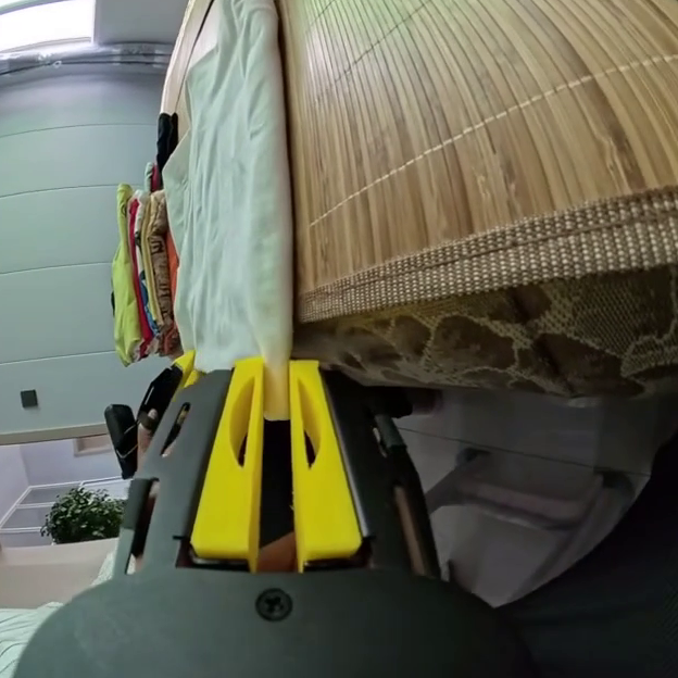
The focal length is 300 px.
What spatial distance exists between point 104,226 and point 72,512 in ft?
8.03

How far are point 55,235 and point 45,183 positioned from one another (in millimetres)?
420

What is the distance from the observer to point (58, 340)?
131.0 cm

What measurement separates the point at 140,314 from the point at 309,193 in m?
0.57

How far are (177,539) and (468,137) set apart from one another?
0.13m

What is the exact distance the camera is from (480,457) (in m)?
0.64

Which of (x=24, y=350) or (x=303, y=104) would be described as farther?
(x=24, y=350)

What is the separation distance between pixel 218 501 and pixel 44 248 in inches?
87.52

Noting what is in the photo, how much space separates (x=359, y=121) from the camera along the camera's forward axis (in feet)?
0.38

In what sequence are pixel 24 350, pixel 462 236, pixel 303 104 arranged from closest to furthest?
pixel 462 236
pixel 303 104
pixel 24 350

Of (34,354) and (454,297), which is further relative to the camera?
(34,354)

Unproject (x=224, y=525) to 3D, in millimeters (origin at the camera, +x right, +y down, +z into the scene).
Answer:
(-24, 41, 55)

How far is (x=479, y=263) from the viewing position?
0.08m

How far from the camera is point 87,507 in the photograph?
1.84 meters

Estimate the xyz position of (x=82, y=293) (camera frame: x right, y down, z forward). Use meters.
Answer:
(-1.548, -0.330, 1.411)

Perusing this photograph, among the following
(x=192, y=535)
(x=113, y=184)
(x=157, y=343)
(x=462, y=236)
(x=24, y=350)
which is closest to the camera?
(x=192, y=535)

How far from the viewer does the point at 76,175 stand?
4.468ft

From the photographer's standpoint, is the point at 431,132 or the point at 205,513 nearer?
the point at 205,513

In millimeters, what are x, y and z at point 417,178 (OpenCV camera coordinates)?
(28, -55, 97)

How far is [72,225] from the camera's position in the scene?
136.5cm

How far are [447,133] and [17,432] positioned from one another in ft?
7.53

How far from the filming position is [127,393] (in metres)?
1.57

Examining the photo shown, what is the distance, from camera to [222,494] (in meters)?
0.06
